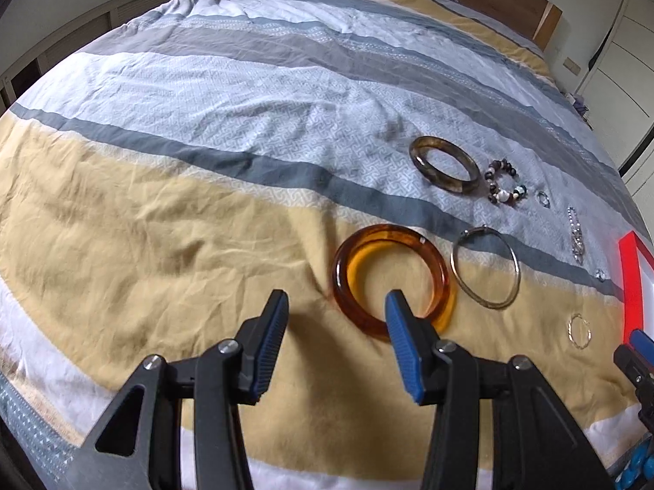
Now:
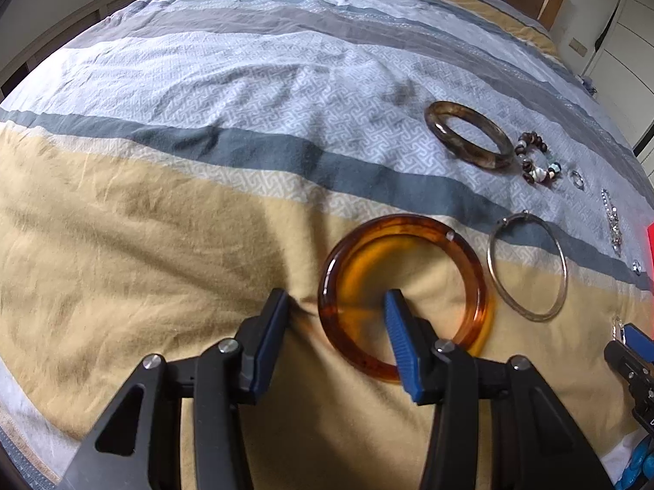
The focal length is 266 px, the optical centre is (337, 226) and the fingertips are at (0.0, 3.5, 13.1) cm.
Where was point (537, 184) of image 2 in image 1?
[501, 204]
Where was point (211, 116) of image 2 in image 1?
[245, 143]
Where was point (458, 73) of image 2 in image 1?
[442, 108]
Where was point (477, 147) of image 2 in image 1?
[447, 176]
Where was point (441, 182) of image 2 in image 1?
[417, 203]
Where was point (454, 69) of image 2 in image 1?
[439, 104]
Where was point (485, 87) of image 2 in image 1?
[464, 120]
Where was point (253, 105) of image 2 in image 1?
[279, 138]
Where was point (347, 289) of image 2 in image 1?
[348, 276]
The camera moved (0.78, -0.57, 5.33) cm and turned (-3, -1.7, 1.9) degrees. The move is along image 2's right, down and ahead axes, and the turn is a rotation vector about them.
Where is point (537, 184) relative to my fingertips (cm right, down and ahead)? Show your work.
In image 1: (501, 204)
Lens distortion: too large to triangulate
Estimated depth ≈ 16.5 cm
Right of the camera ≈ 15.9 cm
Down from the camera ≈ -3.3 cm
From the fingertips = (right, down, depth) - fingertips = (15.9, -3.3, 16.5) - (0.0, 3.5, 13.1) = (15.9, -6.8, 3.4) cm
Between the fingers? no
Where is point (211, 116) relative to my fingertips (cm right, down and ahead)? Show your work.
In image 1: (245, 143)
Lens distortion: too large to triangulate
Estimated depth ≈ 14.5 cm
Right of the camera ≈ -8.0 cm
Down from the camera ≈ -7.0 cm
From the fingertips = (right, down, depth) - fingertips = (-8.0, -7.0, 14.5) - (0.0, 3.5, 13.1) = (-8.0, -10.5, 1.4) cm
Between the fingers? no
